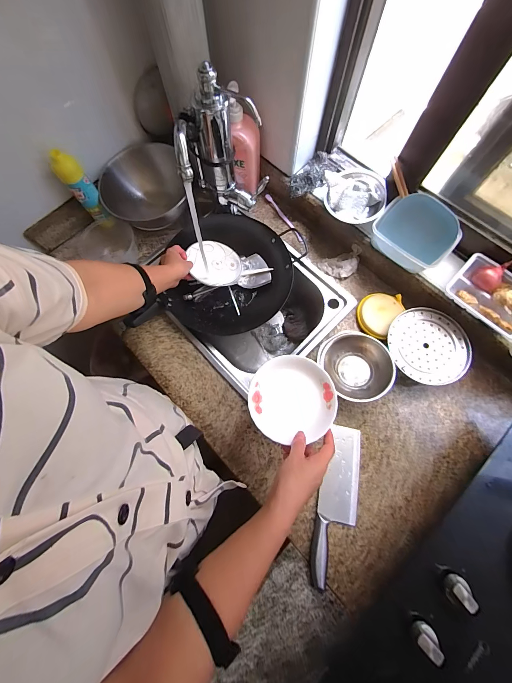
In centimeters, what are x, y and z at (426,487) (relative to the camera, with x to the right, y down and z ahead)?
(34.5, 28.7, 62.9)

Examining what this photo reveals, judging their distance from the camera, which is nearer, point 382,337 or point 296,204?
point 382,337

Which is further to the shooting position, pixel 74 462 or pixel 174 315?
pixel 174 315

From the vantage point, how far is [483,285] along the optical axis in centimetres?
61.0

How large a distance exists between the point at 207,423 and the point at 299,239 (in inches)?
20.54

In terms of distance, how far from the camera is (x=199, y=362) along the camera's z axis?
2.280 ft

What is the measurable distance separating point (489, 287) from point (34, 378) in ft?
2.537

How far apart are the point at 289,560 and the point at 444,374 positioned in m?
0.487

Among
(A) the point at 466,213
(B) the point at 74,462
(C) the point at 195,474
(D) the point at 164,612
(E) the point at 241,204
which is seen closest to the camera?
(B) the point at 74,462

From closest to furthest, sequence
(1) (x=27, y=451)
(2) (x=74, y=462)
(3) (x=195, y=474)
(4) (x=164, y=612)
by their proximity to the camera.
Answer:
1. (1) (x=27, y=451)
2. (2) (x=74, y=462)
3. (4) (x=164, y=612)
4. (3) (x=195, y=474)

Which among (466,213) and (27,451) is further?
(466,213)

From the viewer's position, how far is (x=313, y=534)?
24.15 inches

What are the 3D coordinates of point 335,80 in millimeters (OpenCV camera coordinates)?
(167, -554, 559)

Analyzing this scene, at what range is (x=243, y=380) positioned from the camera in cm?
68.3

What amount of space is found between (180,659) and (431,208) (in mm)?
767

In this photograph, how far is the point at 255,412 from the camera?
53.3 centimetres

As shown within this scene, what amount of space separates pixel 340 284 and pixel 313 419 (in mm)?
375

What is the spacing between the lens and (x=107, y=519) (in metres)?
0.241

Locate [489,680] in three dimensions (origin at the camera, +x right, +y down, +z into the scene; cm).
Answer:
(45.2, 64.9, 64.5)

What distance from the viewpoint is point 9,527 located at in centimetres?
18.1

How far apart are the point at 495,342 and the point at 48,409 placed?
78.4 centimetres

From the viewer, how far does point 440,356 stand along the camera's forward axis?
648mm

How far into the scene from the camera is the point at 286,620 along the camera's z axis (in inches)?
22.61
